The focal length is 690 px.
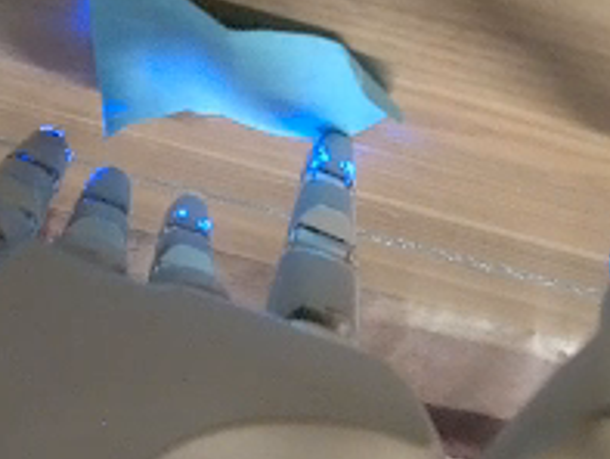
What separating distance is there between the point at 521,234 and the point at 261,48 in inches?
6.54

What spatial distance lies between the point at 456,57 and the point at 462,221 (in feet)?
0.476

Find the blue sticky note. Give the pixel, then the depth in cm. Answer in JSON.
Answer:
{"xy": [212, 69], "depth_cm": 15.5}

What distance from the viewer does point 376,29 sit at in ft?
0.446

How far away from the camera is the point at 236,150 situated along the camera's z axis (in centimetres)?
25.6

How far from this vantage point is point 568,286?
371 millimetres

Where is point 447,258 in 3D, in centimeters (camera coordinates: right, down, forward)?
(7.5, 1.2, 37.5)

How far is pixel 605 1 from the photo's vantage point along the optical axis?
0.360 ft

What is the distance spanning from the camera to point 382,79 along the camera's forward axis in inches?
6.24

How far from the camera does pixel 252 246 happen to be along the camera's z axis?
52.1 centimetres

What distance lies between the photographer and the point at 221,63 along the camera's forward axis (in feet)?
0.504

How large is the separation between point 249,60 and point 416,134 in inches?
2.39

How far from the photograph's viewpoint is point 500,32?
4.99 inches

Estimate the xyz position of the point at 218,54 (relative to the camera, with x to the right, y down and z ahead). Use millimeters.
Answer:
(-20, -37, 151)
